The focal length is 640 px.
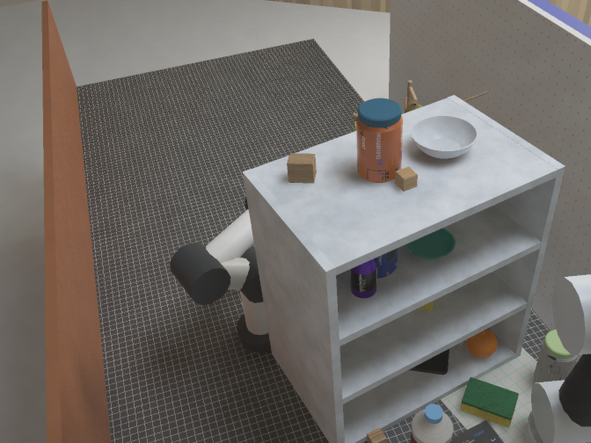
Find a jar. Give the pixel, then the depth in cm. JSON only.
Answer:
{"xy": [553, 360], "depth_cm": 117.0}

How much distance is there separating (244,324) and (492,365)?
52.0 cm

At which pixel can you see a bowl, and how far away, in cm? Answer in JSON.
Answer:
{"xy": [433, 244], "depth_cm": 110.3}

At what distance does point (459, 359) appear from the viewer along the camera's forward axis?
129.2 centimetres

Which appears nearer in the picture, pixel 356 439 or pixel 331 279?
pixel 331 279

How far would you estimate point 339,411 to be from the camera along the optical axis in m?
1.083

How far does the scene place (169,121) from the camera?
6.971 ft

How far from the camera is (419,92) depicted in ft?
8.163

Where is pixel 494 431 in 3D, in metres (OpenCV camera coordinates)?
(0.369, 0.389, 1.181)

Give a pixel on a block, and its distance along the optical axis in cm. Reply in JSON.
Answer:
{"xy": [302, 168], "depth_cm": 99.7}

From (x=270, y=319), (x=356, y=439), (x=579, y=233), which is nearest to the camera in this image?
(x=356, y=439)

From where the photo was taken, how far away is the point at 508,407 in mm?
1180

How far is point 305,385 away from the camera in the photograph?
119.5cm

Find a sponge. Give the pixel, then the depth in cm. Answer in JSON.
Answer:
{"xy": [489, 402], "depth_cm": 119.2}

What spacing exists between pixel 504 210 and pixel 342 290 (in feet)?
1.139

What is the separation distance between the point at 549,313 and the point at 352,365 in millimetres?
1098

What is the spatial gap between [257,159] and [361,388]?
3.238 ft

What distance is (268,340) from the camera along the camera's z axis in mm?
1346

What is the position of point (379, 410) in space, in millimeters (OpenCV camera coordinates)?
(160, 360, 1218)

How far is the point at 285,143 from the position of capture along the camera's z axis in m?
1.972

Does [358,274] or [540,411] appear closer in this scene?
[358,274]
